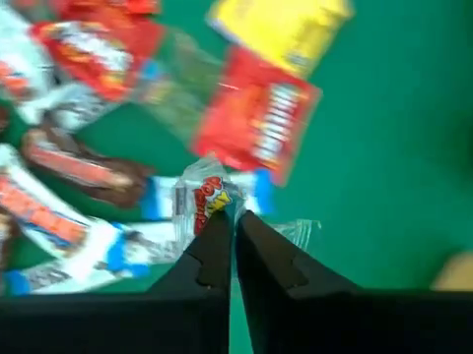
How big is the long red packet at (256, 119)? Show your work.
Real size ≈ 8.1 cm
Edge pixels: (237, 168), (277, 67)
Size in pixels = √((277 − 237)² + (168 − 67)²) = 109 px
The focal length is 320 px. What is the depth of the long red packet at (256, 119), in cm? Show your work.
Depth = focal length × real size ÷ size in pixels = 320 × 8.1 ÷ 109 = 23.8 cm
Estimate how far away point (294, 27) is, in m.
0.233
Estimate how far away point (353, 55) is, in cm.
24.8
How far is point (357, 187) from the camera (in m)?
0.254
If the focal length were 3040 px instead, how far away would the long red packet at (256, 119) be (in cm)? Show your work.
Depth = focal length × real size ÷ size in pixels = 3040 × 8.1 ÷ 109 = 225.9 cm
